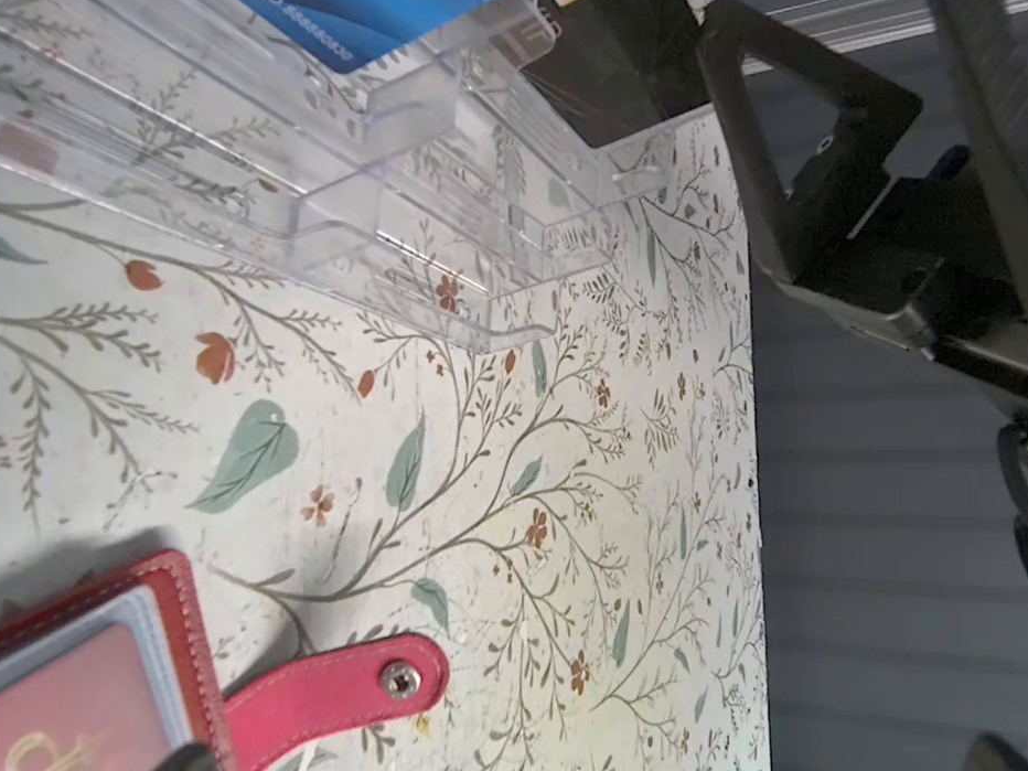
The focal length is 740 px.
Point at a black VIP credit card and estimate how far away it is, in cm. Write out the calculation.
Pixel: (619, 77)
Opposite edges: (528, 76), (686, 0)
Apparent size = √((686 − 528)² + (76 − 0)²) = 175 px
True size ≈ 4.9 cm
Distance from the camera = focal length × true size / apparent size = 740 × 4.9 / 175 = 20.7 cm
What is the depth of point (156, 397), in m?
0.165
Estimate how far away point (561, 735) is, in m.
0.326
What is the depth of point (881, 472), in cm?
69.2
